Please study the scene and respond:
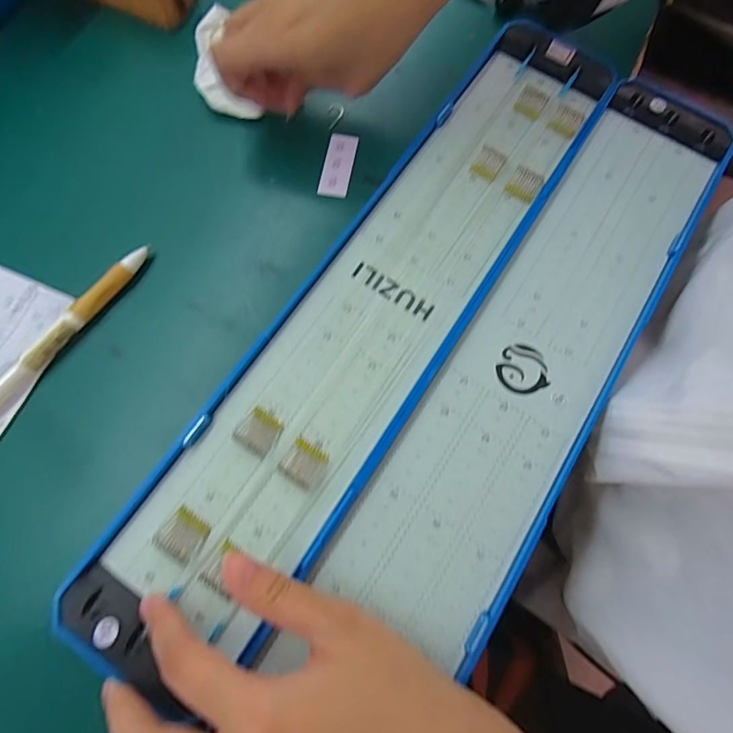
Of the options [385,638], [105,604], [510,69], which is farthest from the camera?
[510,69]

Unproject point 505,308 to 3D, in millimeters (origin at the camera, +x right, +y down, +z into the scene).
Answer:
(82, -35, 271)

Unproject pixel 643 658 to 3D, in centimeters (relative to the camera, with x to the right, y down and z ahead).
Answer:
(14.2, 14.7, 24.6)

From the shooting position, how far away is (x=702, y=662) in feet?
0.721

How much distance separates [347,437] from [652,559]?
0.181 metres

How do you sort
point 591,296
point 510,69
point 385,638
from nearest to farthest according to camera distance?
point 385,638 → point 591,296 → point 510,69

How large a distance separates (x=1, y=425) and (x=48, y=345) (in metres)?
0.047

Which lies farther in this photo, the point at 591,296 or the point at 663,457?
the point at 591,296

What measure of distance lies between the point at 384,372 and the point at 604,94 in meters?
0.247

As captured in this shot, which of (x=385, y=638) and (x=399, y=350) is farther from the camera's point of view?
(x=399, y=350)

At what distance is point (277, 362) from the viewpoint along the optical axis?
0.267 meters

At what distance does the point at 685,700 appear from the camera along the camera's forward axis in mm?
220

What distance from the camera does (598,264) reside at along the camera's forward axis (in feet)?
0.908

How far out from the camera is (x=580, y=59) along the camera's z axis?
309 millimetres

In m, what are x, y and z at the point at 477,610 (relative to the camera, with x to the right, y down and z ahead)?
(0.054, 0.115, 0.234)

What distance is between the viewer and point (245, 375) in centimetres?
26.5

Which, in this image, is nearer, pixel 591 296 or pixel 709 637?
pixel 709 637

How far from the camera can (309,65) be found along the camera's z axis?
0.832 ft

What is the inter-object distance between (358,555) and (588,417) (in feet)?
0.465

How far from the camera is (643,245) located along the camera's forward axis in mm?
279

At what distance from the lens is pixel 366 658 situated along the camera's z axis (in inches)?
7.79

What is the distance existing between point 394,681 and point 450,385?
13.5cm

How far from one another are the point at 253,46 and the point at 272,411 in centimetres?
19.9
